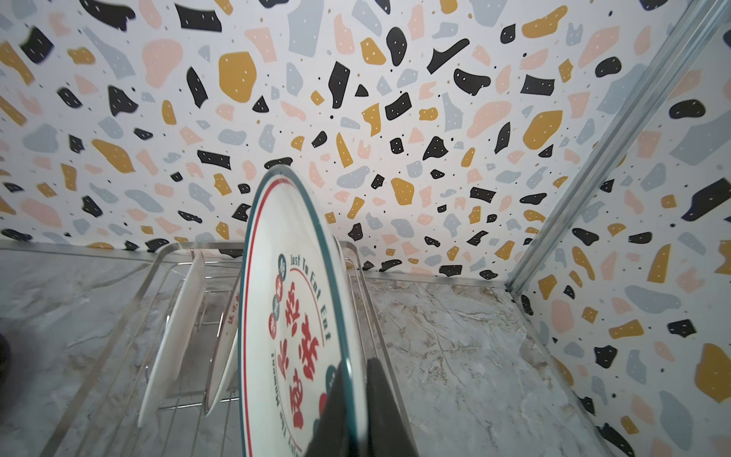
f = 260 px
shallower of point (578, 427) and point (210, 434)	point (210, 434)
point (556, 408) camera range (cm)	41
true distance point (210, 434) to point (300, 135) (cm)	41
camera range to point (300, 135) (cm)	43
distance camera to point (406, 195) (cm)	50
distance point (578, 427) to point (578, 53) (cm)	54
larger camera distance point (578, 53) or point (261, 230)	point (578, 53)
